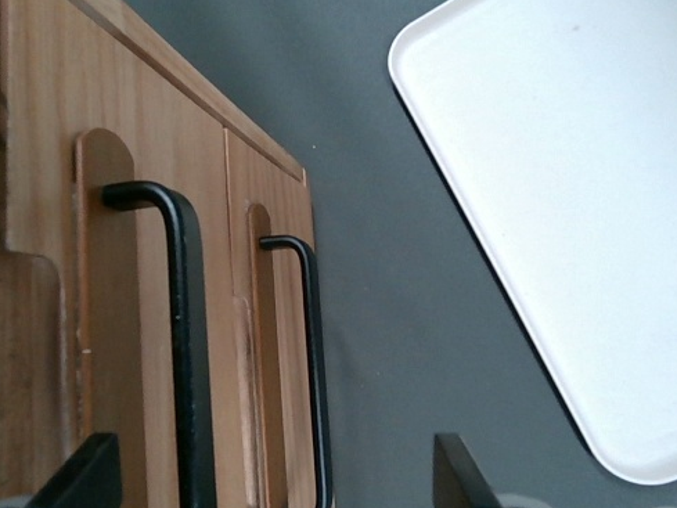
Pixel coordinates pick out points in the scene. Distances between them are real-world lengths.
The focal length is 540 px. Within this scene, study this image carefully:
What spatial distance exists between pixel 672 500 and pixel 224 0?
53.9cm

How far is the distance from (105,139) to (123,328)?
67 mm

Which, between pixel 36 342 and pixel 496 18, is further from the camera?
pixel 496 18

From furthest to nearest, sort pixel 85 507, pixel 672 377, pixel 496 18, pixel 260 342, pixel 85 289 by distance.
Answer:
pixel 496 18, pixel 672 377, pixel 260 342, pixel 85 289, pixel 85 507

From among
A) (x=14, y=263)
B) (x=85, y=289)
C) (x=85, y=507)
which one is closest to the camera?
(x=85, y=507)

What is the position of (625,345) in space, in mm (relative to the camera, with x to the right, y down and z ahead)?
(203, 65, 389)

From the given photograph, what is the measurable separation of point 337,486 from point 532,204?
27.3 centimetres

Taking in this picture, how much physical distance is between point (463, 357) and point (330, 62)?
27.0cm

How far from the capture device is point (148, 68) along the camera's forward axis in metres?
0.22

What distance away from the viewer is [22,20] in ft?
0.50

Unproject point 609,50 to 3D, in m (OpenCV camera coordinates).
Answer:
(0.201, -0.151, 0.409)

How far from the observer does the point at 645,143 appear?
0.40 m

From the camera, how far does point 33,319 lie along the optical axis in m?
0.14

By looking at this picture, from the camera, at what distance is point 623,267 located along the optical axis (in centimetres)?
39.4

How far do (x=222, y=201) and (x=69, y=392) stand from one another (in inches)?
5.71

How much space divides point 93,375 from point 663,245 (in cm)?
38.4

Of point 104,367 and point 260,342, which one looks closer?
point 104,367

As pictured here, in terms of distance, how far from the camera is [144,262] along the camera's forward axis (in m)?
0.20

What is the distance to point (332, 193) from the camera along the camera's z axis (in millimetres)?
454

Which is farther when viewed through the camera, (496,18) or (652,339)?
(496,18)

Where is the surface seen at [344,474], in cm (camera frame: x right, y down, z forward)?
(0.4, 18.0, 43.4)

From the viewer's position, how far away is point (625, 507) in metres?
0.38

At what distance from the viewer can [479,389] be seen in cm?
41.3
